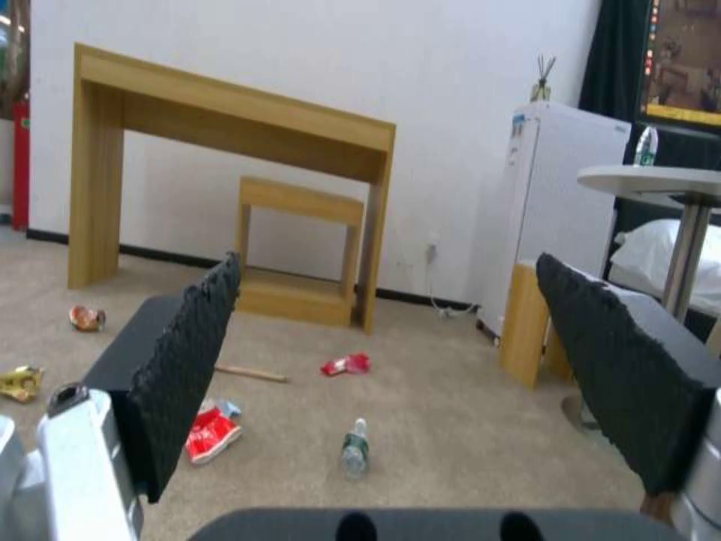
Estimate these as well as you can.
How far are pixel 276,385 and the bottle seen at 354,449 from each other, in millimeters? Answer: 381 millimeters.
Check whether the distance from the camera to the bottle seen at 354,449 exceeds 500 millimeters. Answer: Yes.
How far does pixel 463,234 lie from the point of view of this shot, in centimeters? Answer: 240.9 centimeters.
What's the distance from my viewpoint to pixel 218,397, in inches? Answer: 41.4 inches.
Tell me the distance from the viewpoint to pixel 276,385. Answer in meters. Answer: 1.170 meters.
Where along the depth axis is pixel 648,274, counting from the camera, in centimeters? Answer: 230.8 centimeters.
